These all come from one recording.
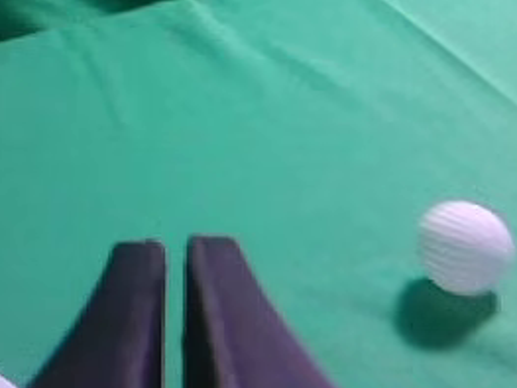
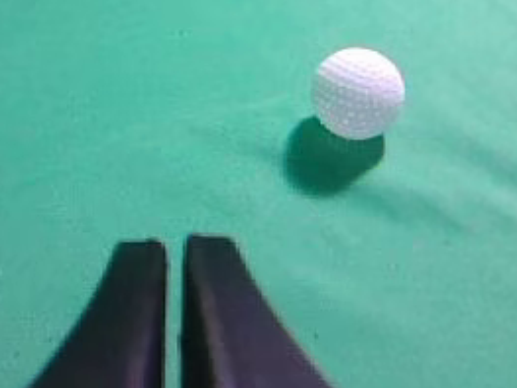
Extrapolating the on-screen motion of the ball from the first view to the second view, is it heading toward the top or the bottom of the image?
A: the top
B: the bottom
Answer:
A
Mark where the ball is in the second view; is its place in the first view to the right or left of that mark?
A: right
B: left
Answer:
A
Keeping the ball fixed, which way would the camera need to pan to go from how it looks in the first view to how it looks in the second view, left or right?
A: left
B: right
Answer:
B
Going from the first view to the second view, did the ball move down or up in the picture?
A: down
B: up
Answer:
B
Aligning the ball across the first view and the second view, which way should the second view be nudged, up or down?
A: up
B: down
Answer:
B
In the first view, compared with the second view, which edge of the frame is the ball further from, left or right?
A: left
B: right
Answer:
A
